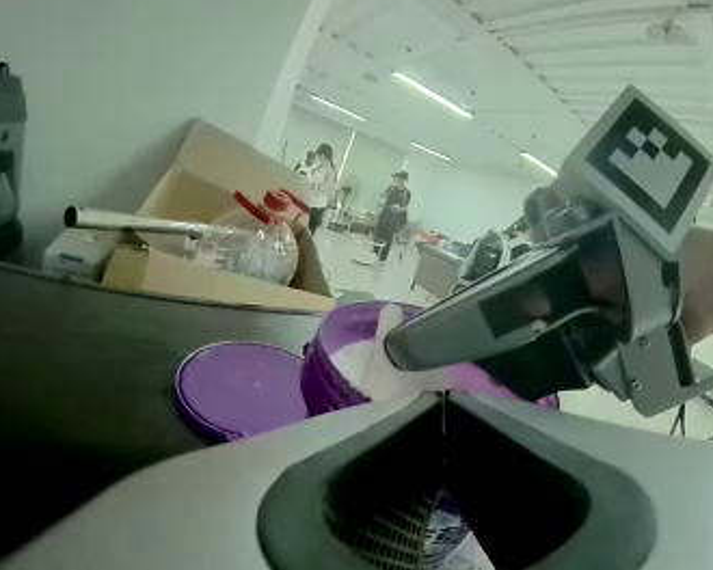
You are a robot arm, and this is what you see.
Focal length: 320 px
**How much further from the camera does pixel (426, 33) appear to be than pixel (290, 65)? Tell me briefly.**
By about 0.98 metres.

**Depth estimate for pixel (342, 156), please. Tell me briefly.**
The camera is 5.54 metres from pixel (342, 156).

**pixel (500, 171) further from lens than pixel (221, 441)
(Y/N)**
Y

**So how far away from us is pixel (510, 199) in this picture? Tell me briefly.**
Around 4.60 metres.

